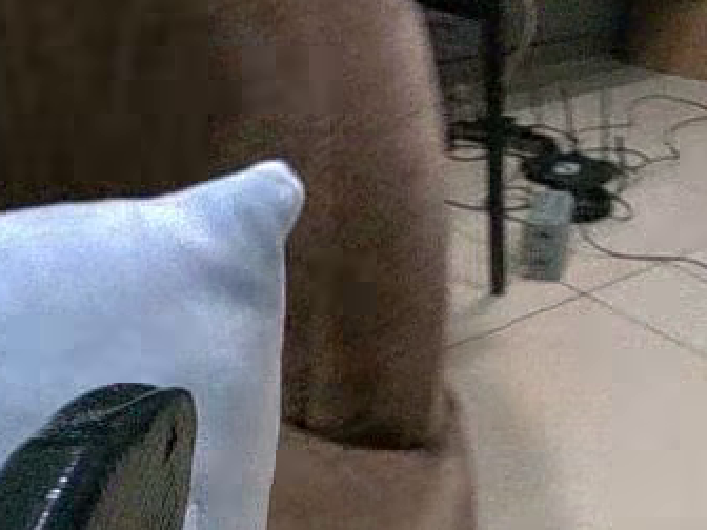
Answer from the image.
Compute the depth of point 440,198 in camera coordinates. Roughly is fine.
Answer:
50 cm
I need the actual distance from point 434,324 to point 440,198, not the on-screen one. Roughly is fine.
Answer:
8 cm
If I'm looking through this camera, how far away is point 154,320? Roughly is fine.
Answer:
24 cm
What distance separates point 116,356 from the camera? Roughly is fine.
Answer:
23 cm
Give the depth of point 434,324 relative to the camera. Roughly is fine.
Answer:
51 cm
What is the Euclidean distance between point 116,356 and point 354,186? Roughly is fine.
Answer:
28 cm
